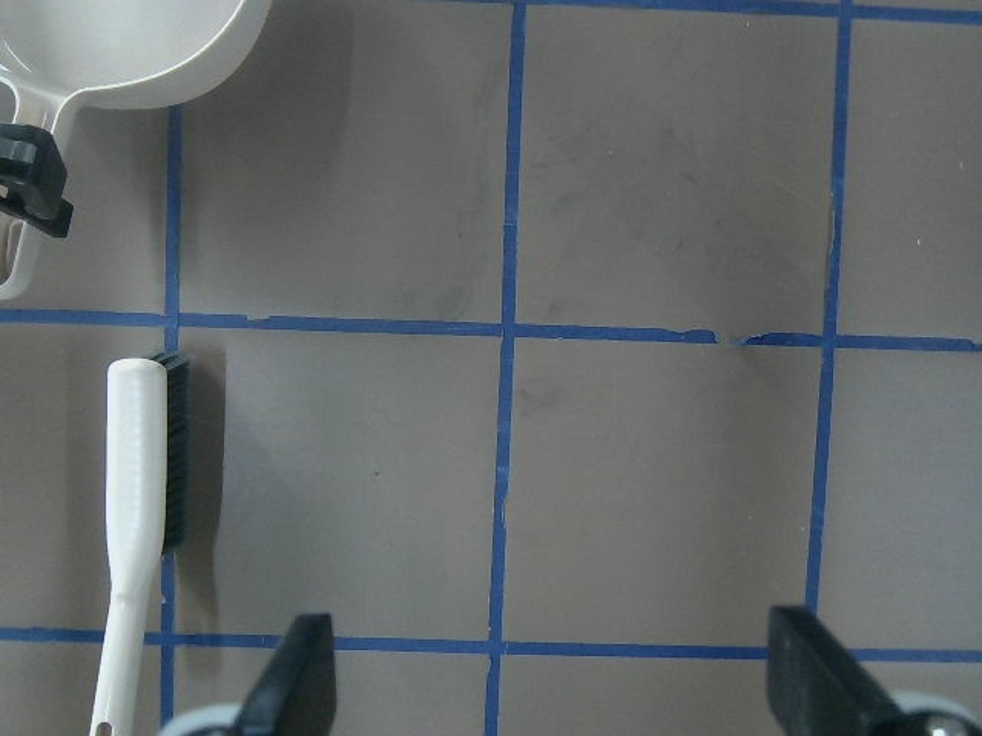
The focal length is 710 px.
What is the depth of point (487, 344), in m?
0.516
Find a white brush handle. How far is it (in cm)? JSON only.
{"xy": [134, 382], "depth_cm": 46.1}
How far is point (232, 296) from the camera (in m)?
0.511
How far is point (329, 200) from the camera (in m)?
0.507
